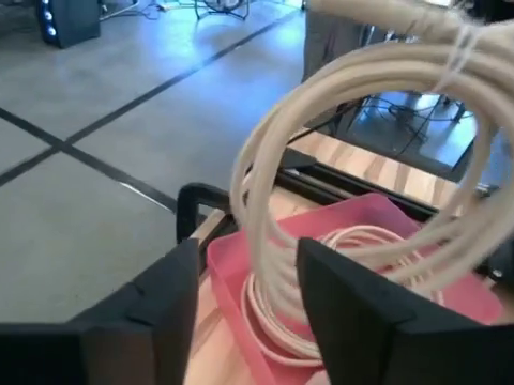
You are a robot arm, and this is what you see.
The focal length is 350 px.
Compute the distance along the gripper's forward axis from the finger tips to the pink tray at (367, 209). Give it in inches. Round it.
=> 13 inches forward.
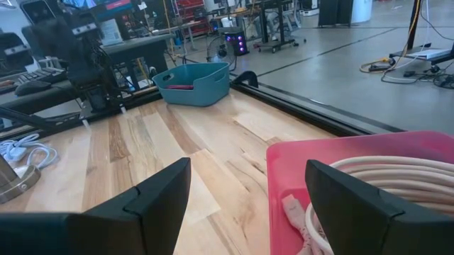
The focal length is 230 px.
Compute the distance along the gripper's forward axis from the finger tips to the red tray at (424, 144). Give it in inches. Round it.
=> 5 inches forward.
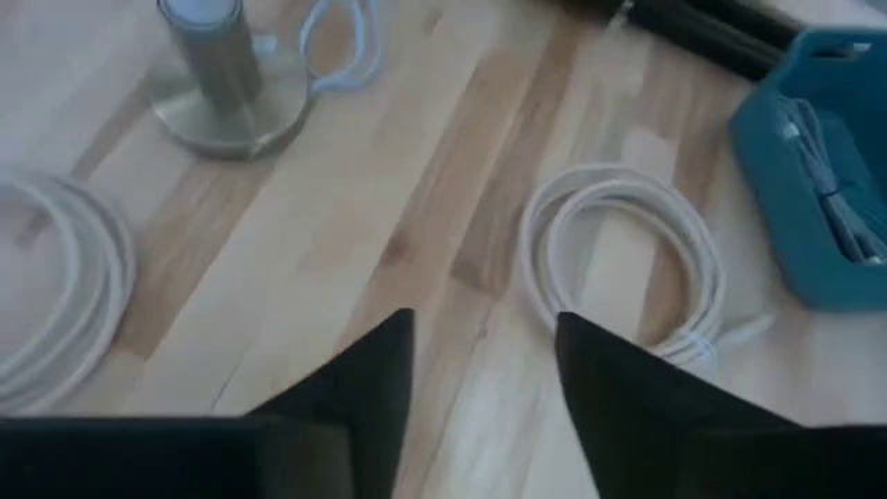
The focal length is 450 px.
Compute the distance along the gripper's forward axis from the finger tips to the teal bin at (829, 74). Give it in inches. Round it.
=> 11 inches forward.
